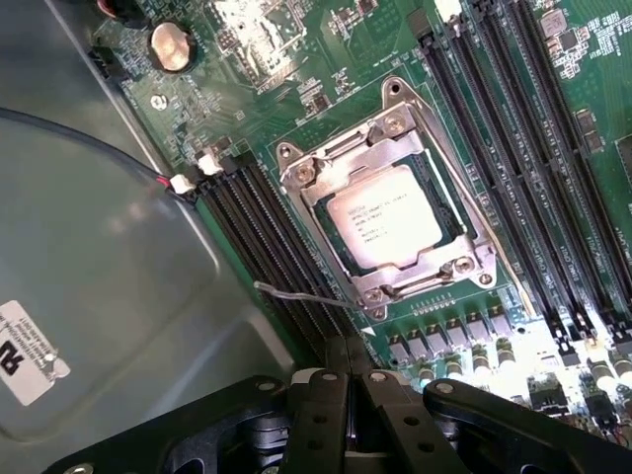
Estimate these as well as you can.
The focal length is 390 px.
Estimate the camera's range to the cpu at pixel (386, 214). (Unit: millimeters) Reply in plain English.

Measured from the camera, the cpu at pixel (386, 214) is 173 mm away.

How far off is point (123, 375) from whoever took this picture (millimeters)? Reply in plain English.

The range from the camera to point (123, 375) is 147 mm.

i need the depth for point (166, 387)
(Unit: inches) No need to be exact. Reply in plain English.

Point (166, 387) sits 6 in from the camera.

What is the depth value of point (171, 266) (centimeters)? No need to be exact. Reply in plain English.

Measured from the camera, point (171, 266) is 19 cm away.

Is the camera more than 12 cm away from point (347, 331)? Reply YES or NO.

YES.

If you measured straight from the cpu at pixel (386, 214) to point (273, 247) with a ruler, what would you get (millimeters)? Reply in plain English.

The Euclidean distance from the cpu at pixel (386, 214) to point (273, 247) measures 63 mm.

